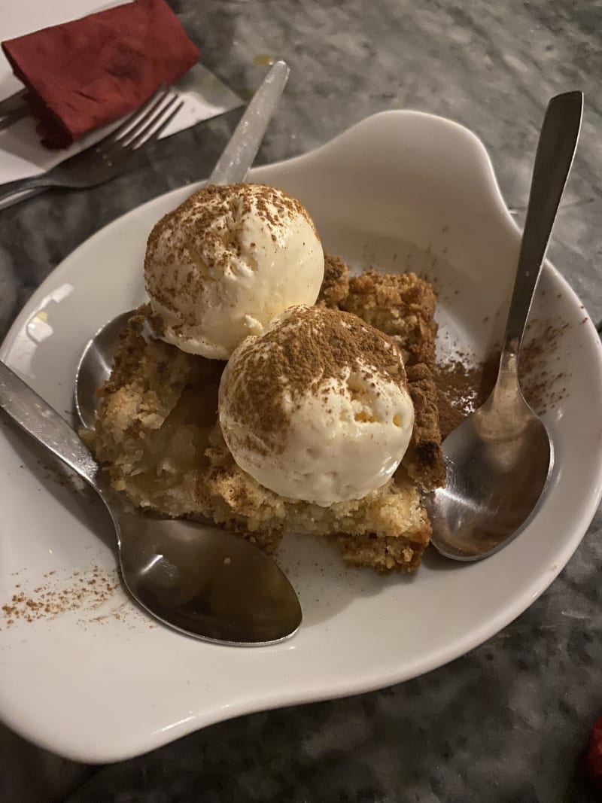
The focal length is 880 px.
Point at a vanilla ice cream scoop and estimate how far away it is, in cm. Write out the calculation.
Location: (316, 406)
Edge pixels: (260, 335), (379, 486)
Size in the image = sqrt((379 - 260)**2 + (486 - 335)**2) = 192 px
True size ~ 5.4 cm
Distance from the camera = focal length * true size / size in the image = 880 * 5.4 / 192 = 24.8 cm
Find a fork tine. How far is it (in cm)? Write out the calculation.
Location: (138, 125)
Edge pixels: (104, 156), (174, 94)
Size in the image = sqrt((174 - 104)**2 + (156 - 94)**2) = 94 px
True size ~ 4.1 cm
Distance from the camera = focal length * true size / size in the image = 880 * 4.1 / 94 = 38.4 cm
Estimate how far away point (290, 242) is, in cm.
26.3
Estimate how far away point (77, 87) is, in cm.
36.3
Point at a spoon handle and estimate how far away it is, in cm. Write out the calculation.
Location: (543, 205)
Edge pixels: (503, 361), (573, 92)
Size in the image = sqrt((573 - 503)**2 + (361 - 92)**2) = 278 px
True size ~ 9.1 cm
Distance from the camera = focal length * true size / size in the image = 880 * 9.1 / 278 = 28.8 cm
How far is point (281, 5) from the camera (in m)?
0.44
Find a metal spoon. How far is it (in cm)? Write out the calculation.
Location: (507, 422)
Edge pixels: (472, 558), (568, 95)
Size in the image = sqrt((568 - 472)**2 + (558 - 95)**2) = 473 px
True size ~ 14.7 cm
Distance from the camera = focal length * true size / size in the image = 880 * 14.7 / 473 = 27.3 cm
